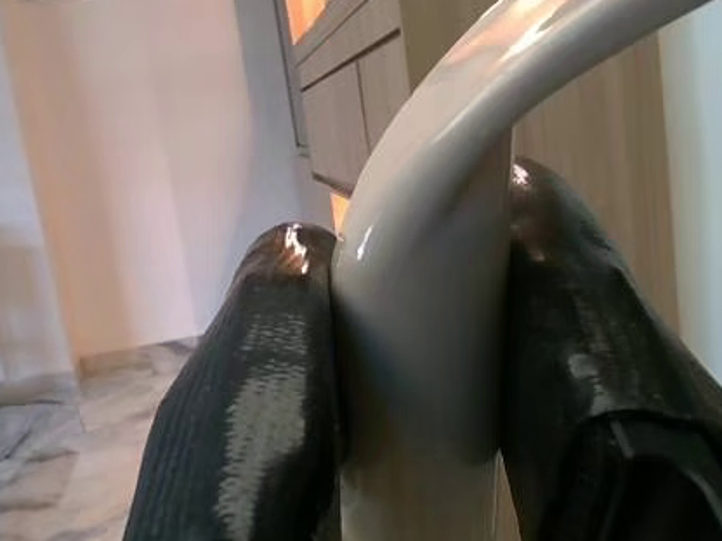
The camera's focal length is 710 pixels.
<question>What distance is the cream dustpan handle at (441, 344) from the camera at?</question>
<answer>7.4 centimeters</answer>
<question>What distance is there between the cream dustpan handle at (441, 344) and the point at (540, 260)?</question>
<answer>1.3 centimeters</answer>
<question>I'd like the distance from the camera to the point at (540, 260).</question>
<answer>7.4 centimeters</answer>
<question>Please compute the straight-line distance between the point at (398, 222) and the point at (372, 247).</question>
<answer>0.4 centimeters</answer>
